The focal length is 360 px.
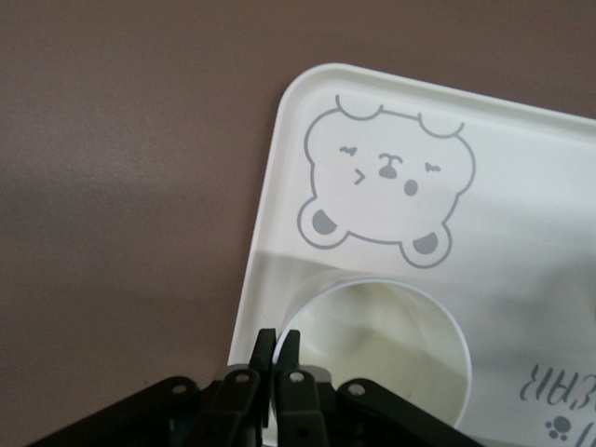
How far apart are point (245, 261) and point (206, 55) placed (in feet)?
0.407

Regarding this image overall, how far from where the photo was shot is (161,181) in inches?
8.40

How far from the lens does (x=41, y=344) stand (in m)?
0.214

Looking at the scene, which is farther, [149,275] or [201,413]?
[149,275]

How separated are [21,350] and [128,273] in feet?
0.258

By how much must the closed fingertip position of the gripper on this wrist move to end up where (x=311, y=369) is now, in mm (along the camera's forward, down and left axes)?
(-32, -10, -14)

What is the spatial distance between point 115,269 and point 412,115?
7.82 inches

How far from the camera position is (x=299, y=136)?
0.694ft

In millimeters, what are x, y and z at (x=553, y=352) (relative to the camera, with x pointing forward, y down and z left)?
(223, 78, -157)

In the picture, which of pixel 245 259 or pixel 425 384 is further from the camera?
pixel 245 259

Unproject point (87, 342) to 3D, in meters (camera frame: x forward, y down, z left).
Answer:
(0.215, 0.069, 0.128)

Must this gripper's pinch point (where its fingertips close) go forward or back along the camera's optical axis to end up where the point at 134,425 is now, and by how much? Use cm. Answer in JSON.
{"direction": "back", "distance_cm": 6.9}

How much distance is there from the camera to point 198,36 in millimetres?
211

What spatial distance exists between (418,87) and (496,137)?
58 millimetres

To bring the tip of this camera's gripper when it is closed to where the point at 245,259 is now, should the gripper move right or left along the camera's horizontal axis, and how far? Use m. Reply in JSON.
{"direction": "left", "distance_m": 0.023}

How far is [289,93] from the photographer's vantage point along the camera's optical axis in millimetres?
199

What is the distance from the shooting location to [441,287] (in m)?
0.218

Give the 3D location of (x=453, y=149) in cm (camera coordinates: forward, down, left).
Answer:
(21.5, -4.7, -9.1)

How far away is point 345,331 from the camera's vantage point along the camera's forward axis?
213 millimetres

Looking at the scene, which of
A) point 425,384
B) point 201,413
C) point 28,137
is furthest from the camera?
point 28,137

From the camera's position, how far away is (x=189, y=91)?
0.212 m

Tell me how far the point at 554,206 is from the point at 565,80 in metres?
0.077

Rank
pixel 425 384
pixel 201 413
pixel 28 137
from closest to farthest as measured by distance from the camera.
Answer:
pixel 201 413
pixel 425 384
pixel 28 137

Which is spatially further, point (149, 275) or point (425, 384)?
point (149, 275)

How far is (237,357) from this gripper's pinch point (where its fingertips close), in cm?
5.5

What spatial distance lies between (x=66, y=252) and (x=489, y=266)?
0.835 feet

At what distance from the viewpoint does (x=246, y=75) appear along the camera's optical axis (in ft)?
0.699
